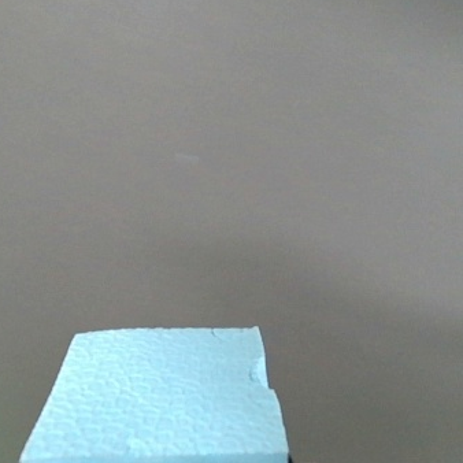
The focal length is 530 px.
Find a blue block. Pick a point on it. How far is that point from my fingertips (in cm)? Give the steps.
Where the fingertips would meet: at (170, 462), depth: about 16.4 cm
Blue block: at (155, 455), depth: about 10.8 cm
Forward = object depth - fingertip depth = 10.8 - 16.4 = -5.6 cm
Right of the fingertips: about 0.0 cm
Down from the fingertips: about -2.3 cm
Straight-line distance = sqrt(forward^2 + right^2 + down^2) = sqrt((-5.6)^2 + 0.0^2 + (-2.3)^2) = 6.1 cm
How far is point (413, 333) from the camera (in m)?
0.55
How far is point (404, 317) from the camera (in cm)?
54.1
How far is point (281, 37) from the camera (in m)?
0.45
